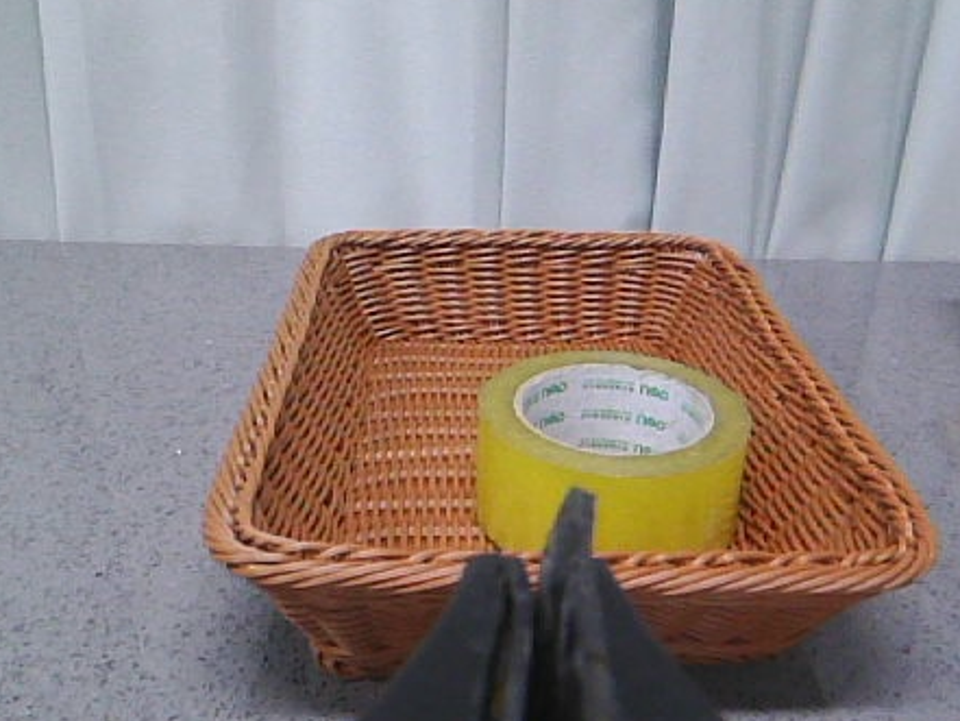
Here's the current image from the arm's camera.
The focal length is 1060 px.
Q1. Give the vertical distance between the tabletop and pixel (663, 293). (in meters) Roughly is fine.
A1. 0.04 metres

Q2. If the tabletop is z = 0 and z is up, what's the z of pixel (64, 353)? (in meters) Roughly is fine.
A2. 0.00 metres

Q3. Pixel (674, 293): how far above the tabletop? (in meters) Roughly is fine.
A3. 0.04 metres

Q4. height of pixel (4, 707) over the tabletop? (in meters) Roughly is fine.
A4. 0.00 metres

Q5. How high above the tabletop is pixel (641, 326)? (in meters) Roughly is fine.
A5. 0.02 metres

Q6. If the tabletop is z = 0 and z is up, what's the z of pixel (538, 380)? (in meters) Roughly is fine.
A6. 0.06 metres

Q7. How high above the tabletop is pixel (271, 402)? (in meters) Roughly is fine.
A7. 0.06 metres

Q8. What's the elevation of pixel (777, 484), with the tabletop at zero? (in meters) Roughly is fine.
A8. 0.03 metres

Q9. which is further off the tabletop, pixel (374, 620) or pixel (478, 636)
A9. Pixel (478, 636)

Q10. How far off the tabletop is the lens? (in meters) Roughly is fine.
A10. 0.26 metres

